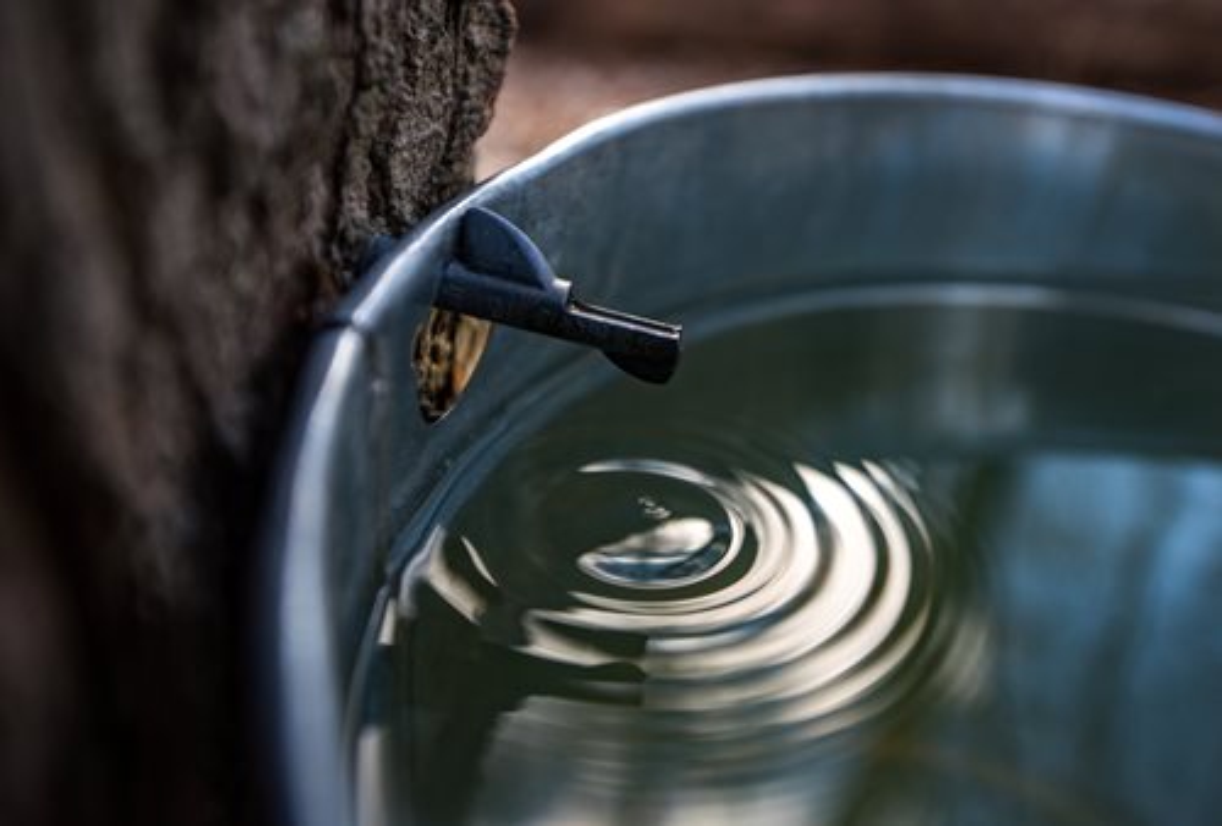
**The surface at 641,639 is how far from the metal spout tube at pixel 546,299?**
4.0 inches.

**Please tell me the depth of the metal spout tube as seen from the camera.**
20.0 inches.

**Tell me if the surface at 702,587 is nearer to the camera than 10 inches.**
No.

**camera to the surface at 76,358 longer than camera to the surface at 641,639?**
No.

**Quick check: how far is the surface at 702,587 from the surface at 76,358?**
9.1 inches.

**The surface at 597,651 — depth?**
22.0 inches.

